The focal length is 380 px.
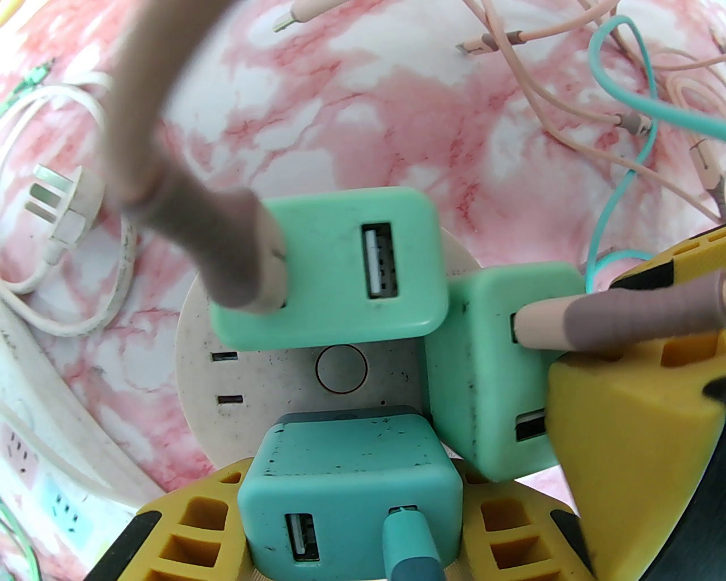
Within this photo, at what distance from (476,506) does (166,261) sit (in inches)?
5.52

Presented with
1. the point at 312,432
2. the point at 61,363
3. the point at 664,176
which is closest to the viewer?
the point at 312,432

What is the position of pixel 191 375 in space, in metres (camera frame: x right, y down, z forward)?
(-0.042, 0.022, 0.094)

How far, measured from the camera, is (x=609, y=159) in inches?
5.10

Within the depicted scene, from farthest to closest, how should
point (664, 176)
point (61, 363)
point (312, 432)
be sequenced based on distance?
point (61, 363), point (664, 176), point (312, 432)

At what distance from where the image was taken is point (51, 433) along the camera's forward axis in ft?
0.386

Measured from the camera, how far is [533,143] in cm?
13.3

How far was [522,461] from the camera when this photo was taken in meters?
0.061

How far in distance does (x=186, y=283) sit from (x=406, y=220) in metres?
0.112

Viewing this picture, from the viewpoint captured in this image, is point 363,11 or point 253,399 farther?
point 363,11

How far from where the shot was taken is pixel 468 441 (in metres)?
0.067

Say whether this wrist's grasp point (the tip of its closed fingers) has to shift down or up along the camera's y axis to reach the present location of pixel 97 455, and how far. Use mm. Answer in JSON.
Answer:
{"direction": "down", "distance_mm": 26}

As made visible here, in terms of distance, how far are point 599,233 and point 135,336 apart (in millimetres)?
194

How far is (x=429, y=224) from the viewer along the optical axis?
6.0 centimetres

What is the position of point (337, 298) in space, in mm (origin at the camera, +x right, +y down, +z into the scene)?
(-2, 1, 59)

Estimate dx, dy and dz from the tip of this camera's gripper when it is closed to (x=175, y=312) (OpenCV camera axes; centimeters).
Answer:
(-6.6, -3.7, 5.2)

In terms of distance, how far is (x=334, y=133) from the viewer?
0.139 meters

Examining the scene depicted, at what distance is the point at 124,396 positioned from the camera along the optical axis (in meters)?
0.146

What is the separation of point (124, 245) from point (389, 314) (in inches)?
5.23

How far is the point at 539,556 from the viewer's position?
0.049 meters

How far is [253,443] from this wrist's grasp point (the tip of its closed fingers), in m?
0.022

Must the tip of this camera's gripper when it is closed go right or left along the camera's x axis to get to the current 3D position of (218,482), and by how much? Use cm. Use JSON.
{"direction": "left", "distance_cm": 2.5}

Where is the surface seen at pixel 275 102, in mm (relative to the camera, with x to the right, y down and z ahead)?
(-31, -78, 141)

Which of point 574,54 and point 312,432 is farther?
point 574,54

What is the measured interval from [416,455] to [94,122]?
0.207 m

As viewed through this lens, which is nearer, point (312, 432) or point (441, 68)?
point (312, 432)
